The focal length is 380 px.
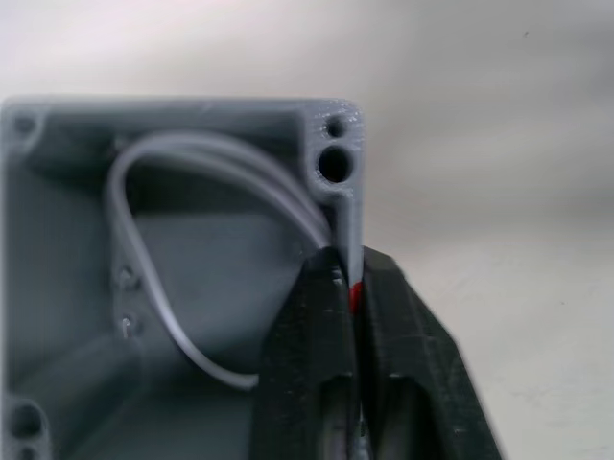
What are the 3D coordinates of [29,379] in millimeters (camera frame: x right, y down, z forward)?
(-56, 31, 75)

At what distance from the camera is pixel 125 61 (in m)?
0.112

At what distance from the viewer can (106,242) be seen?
0.102m

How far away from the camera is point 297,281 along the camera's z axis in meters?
0.078

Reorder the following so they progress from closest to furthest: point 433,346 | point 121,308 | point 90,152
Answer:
point 433,346 → point 90,152 → point 121,308

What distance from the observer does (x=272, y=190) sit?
96 millimetres

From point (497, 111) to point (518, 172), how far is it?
20mm

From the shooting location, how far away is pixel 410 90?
11.5cm

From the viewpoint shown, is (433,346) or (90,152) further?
(90,152)

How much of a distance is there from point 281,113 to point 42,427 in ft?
0.258

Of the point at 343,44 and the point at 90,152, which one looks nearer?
the point at 90,152

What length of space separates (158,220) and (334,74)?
68mm

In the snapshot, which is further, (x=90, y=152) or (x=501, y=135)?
(x=501, y=135)

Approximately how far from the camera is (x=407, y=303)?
68 millimetres

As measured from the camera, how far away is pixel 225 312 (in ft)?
0.352

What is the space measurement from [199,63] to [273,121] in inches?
2.11

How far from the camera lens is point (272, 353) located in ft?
0.204

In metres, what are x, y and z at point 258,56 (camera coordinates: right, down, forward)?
(-0.014, -0.052, 0.114)

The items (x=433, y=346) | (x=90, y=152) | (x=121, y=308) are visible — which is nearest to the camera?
(x=433, y=346)

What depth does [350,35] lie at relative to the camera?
116 millimetres

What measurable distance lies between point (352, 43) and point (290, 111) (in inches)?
2.37

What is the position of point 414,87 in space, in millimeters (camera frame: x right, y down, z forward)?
(34, -43, 115)

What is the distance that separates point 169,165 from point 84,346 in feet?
0.165
